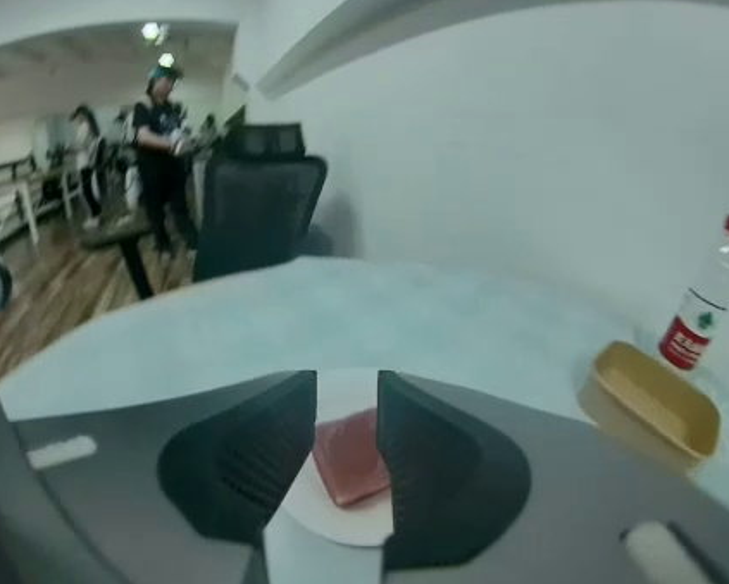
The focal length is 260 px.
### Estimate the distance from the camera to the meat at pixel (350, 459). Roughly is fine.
7 inches.

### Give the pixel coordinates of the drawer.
Not found.

